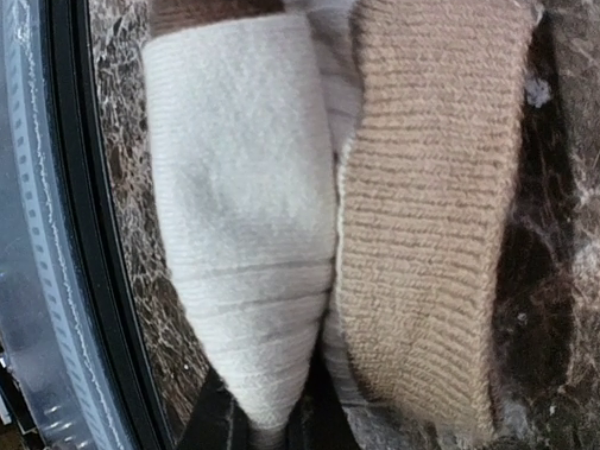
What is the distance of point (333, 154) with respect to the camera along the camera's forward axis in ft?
0.204

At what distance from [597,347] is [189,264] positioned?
0.070 m

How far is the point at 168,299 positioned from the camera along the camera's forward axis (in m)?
0.131

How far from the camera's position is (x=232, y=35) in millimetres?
54

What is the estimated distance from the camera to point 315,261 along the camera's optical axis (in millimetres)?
64

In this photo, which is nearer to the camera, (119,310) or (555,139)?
(555,139)

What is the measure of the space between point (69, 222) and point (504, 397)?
18.7cm

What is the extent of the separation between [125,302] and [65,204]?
61 millimetres

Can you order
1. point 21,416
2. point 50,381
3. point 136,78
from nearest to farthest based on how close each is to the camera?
point 136,78 < point 50,381 < point 21,416

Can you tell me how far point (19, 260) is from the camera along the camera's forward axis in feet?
0.836

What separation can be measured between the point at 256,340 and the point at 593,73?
66 millimetres

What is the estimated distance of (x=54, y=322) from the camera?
0.224 meters

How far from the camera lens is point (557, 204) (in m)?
0.056

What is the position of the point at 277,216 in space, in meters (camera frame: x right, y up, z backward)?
(-0.003, 0.001, -0.061)

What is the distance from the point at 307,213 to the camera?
2.43 inches

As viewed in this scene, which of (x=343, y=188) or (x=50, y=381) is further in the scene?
(x=50, y=381)

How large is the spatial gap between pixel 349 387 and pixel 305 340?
15mm

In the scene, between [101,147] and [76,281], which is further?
[76,281]

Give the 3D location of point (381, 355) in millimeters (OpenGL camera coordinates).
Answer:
(14, -22, -65)

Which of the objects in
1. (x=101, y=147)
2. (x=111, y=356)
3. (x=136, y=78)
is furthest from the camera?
(x=111, y=356)

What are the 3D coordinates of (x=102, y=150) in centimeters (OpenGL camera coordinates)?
(-7.3, 2.8, -13.7)

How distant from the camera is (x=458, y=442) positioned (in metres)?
0.075

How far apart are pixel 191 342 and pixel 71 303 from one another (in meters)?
0.099
